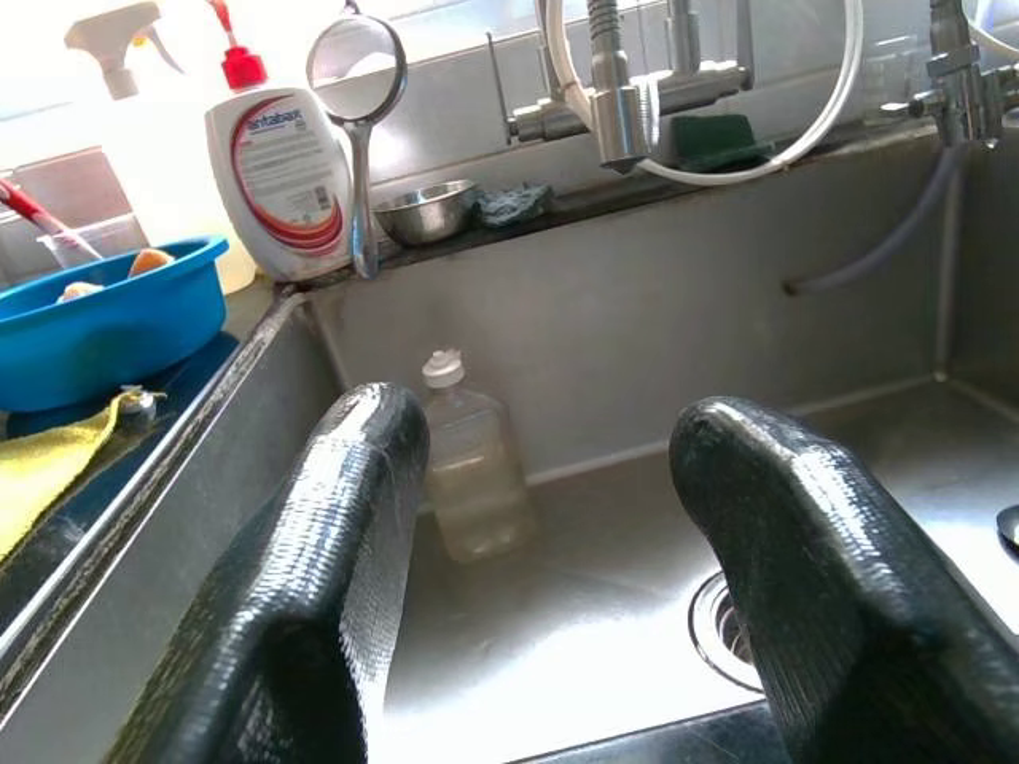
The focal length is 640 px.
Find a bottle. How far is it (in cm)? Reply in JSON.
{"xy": [475, 489], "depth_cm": 50.5}
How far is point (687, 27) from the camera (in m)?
0.464
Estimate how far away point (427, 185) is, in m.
0.515
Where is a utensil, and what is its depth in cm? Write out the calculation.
Position in the image: (433, 214)
Edge pixels: (385, 229), (474, 199)
Size in pixels = √((474 - 385)² + (229 - 199)²) = 94 px
Physical size ≈ 7.3 cm
Depth = focal length × physical size / size in pixels = 640 × 7.3 / 94 = 49.7 cm
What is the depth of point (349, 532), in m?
0.062
